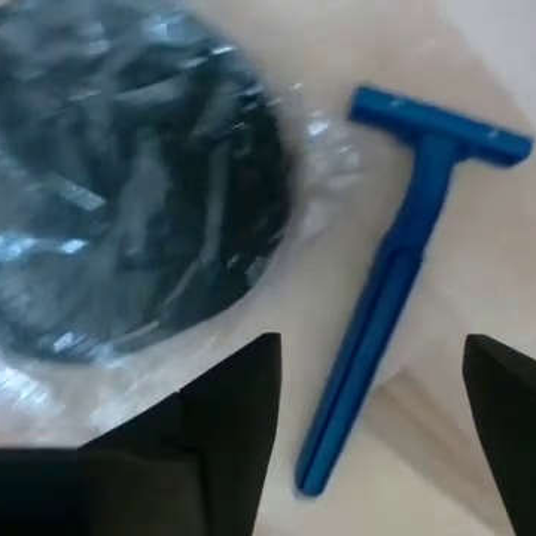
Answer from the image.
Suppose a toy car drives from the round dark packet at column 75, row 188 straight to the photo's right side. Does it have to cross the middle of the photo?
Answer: yes
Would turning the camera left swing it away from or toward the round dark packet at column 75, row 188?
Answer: toward
